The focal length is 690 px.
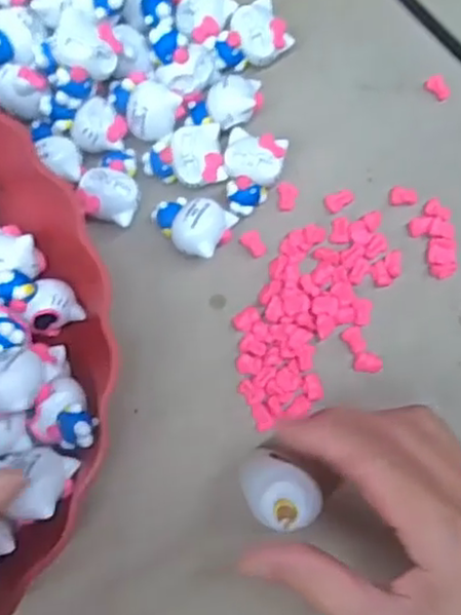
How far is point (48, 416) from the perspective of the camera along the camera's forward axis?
0.878ft

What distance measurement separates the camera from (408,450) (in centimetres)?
24.5

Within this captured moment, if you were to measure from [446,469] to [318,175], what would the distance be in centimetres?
14.6

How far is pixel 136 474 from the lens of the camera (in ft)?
0.991

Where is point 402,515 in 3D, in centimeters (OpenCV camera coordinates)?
(5.8, 7.1, 23.0)

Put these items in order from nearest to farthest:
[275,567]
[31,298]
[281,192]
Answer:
[275,567], [31,298], [281,192]

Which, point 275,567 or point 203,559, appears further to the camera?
point 203,559

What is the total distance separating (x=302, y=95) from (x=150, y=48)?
2.85 inches

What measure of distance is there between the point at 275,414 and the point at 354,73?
0.164 meters

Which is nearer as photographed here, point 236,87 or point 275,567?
point 275,567

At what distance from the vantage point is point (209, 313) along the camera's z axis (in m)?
0.312

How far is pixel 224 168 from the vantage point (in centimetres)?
30.5

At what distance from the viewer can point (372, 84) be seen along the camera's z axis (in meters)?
0.323

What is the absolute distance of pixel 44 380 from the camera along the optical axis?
0.258 m

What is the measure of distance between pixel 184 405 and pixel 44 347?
6.4 centimetres

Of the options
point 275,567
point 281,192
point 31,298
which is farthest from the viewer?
point 281,192

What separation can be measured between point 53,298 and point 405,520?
15.9cm

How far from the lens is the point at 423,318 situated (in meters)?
0.306

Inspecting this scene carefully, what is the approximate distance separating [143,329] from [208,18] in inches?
5.49

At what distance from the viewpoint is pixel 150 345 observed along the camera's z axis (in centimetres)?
31.0

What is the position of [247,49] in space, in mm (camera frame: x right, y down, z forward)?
(8, -115, 311)

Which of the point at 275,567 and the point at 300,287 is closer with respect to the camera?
the point at 275,567

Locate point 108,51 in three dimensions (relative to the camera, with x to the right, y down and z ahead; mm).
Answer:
(-49, -104, 289)
